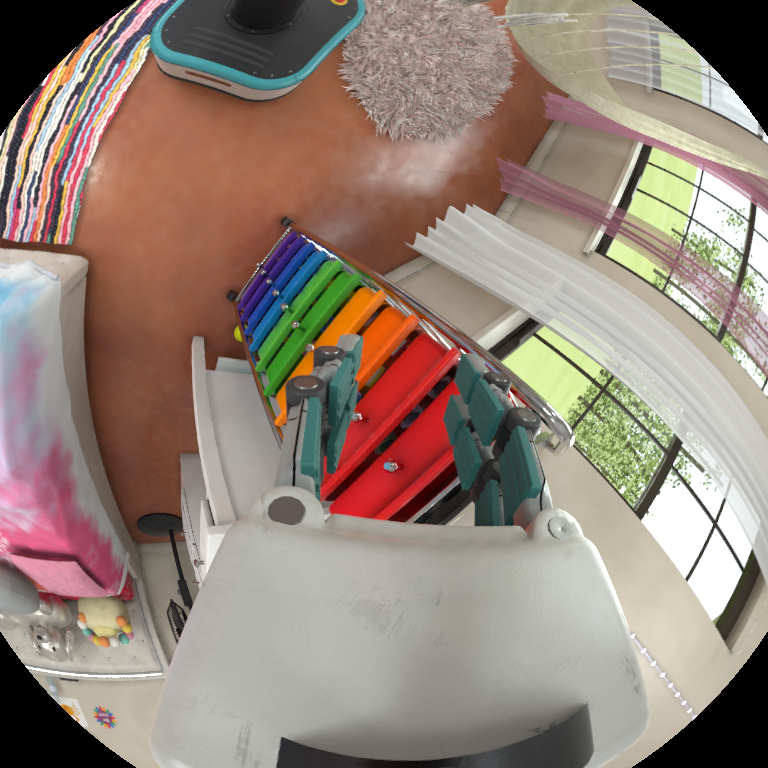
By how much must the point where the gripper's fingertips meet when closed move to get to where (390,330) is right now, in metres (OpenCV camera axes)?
(-0.003, -0.081, 0.230)

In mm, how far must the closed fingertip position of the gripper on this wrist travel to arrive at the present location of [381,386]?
212

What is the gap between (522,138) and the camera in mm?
925

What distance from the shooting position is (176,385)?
0.897 m

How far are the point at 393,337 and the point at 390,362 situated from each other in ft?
0.436

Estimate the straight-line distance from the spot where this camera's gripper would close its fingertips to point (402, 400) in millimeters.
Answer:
188

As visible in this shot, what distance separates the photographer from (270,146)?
56.8cm

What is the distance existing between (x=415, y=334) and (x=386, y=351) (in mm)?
134

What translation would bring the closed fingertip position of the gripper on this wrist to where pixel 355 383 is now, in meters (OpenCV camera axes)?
(-0.029, -0.007, 0.014)

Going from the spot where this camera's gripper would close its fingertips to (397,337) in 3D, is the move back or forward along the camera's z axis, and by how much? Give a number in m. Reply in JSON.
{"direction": "forward", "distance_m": 0.204}

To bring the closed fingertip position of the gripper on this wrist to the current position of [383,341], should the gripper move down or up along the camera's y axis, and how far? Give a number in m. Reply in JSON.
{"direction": "up", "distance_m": 0.066}

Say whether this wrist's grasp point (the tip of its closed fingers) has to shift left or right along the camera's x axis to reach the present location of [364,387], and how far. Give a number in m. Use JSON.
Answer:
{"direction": "left", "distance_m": 0.047}

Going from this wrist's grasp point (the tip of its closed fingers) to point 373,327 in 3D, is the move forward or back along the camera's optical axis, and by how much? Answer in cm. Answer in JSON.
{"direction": "forward", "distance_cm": 25.0}

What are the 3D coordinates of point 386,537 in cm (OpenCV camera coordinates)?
(0.0, 3.0, 4.8)

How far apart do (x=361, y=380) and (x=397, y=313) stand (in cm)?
11.0

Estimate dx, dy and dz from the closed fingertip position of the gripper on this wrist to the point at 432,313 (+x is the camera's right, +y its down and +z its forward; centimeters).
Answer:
(4.9, -9.6, 19.0)

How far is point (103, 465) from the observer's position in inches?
32.10

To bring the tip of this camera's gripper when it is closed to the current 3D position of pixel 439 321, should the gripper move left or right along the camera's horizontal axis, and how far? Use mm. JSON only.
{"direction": "right", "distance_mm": 56}

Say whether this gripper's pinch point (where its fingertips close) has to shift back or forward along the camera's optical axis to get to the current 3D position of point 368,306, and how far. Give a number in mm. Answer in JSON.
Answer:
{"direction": "forward", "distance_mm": 249}

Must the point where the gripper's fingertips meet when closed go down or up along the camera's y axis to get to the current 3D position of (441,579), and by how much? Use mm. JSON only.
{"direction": "down", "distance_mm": 26}
